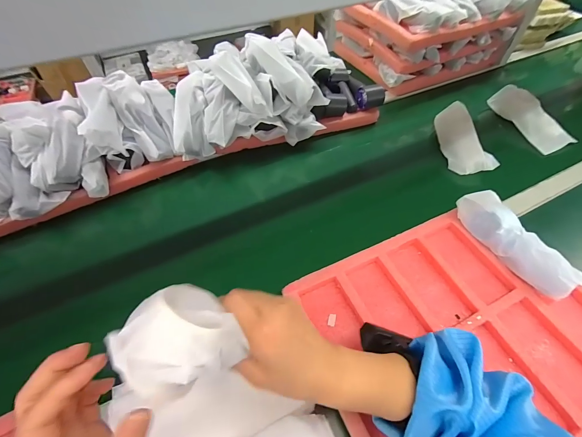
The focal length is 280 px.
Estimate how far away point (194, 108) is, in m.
0.595
